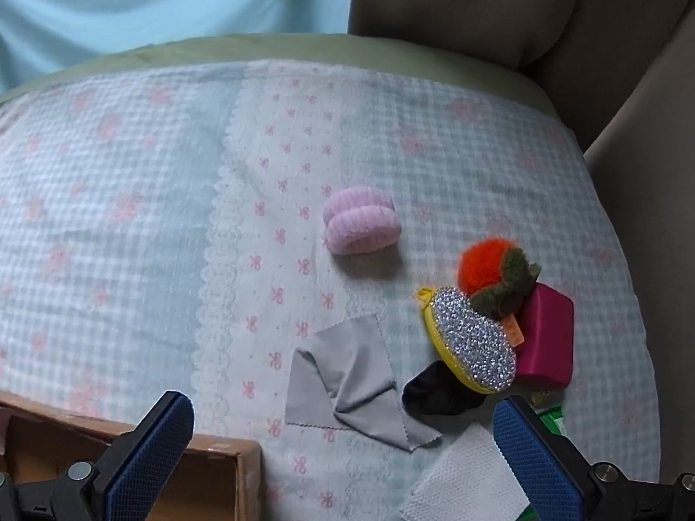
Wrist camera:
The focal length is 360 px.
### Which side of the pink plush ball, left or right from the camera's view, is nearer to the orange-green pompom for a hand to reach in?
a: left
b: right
b

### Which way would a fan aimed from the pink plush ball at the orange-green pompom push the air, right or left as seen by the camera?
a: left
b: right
b

